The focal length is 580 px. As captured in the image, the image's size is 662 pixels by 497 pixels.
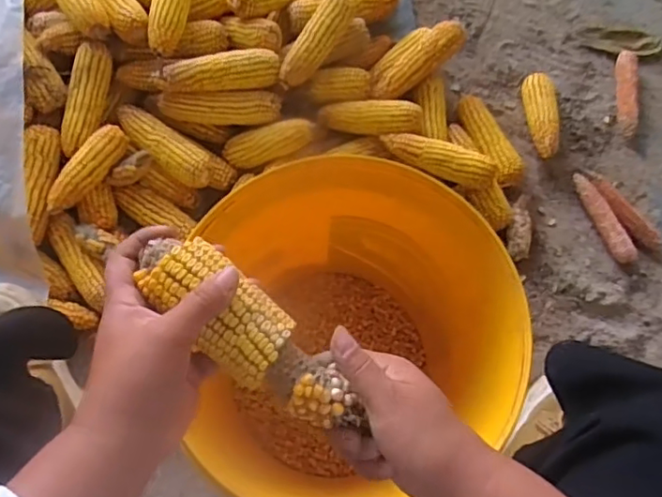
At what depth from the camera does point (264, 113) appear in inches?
33.06

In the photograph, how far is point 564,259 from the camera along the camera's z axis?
0.856 m

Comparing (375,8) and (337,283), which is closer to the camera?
(337,283)

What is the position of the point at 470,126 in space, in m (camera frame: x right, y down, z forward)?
(0.214, -0.188, 0.897)

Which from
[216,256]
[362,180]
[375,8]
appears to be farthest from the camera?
[375,8]

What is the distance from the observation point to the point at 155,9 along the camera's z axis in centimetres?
81.0

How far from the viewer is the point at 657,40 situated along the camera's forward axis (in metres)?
0.985

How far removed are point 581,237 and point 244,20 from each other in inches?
23.63

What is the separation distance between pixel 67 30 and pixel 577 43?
81.8 cm

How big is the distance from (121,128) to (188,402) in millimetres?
577

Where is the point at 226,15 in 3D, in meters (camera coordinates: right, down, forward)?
(-0.159, -0.355, 0.888)

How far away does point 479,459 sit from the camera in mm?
322

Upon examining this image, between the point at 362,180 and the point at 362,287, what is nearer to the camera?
the point at 362,180

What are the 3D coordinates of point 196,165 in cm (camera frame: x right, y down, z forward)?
(-18.3, -11.3, 79.4)

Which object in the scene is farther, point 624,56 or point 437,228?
point 624,56

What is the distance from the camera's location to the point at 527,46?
39.32 inches

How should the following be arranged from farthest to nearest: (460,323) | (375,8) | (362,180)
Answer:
(375,8), (460,323), (362,180)

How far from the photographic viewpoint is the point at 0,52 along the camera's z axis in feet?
2.666

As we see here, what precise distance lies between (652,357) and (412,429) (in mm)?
634

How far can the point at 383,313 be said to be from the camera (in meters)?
0.789

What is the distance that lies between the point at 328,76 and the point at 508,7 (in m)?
0.407

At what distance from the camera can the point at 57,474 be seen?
28.5 cm

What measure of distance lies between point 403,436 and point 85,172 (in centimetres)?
62.5
